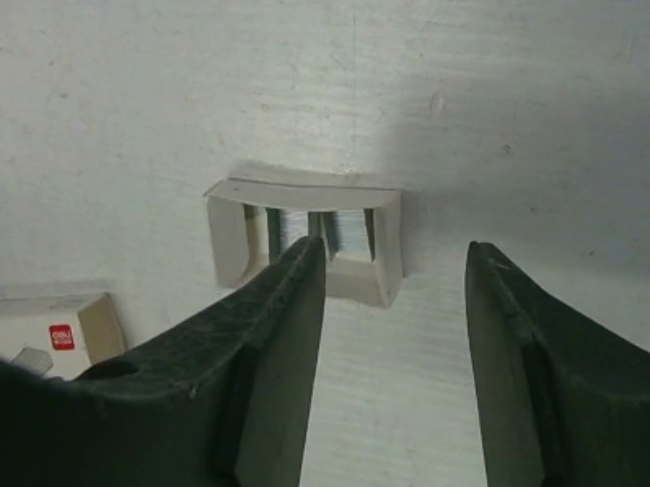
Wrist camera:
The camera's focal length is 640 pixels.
you're the gripper. is the small white box @ (57, 336) less than 0.2 m from your fingertips? (yes/no) Answer: Yes
